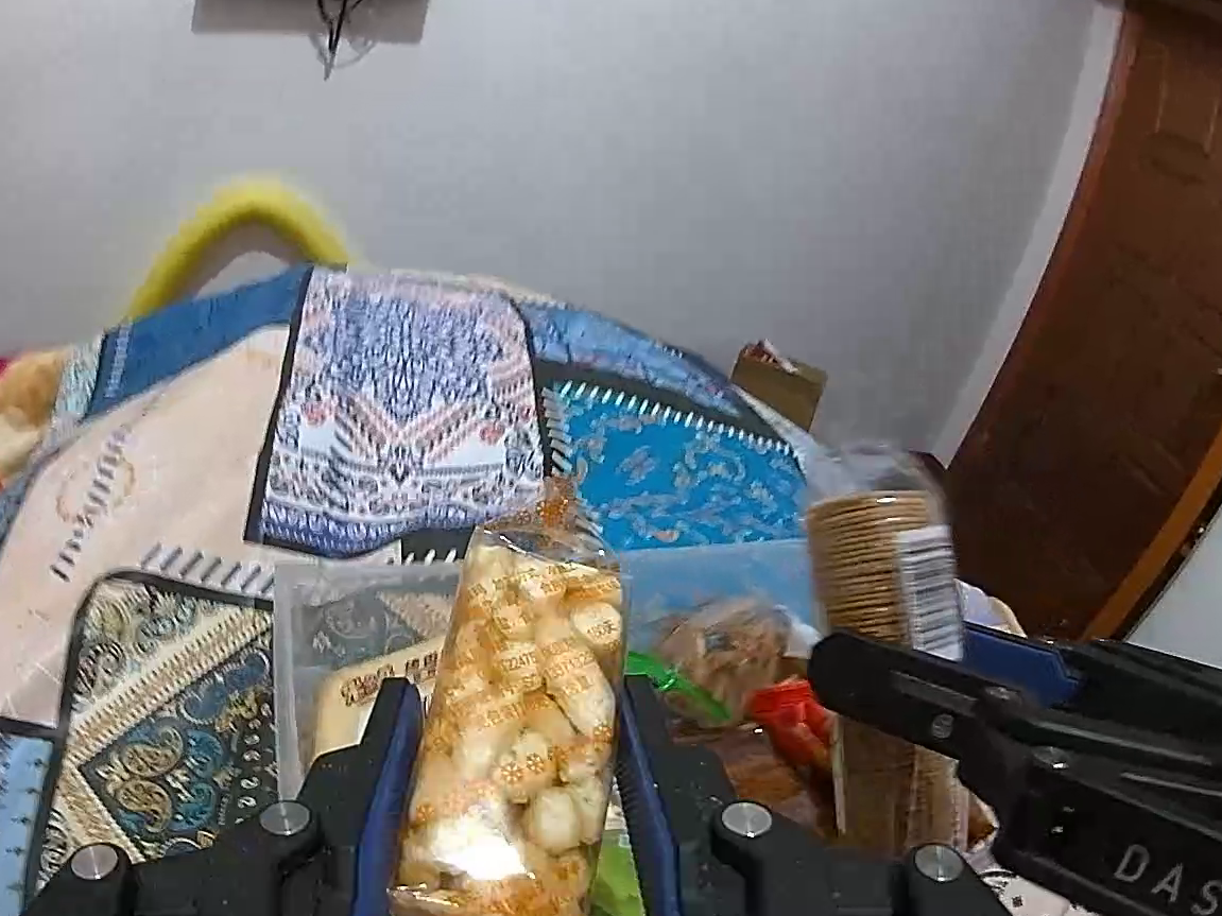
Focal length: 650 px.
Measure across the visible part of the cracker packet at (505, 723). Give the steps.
Physical size ~ 3.1 cm
Opposite edges: (428, 710), (614, 743)
Size in pixels = sqrt((614 - 428)**2 + (743 - 710)**2) = 189 px
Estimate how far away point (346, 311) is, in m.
0.43
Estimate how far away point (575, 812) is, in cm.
9.4
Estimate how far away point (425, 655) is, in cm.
21.2
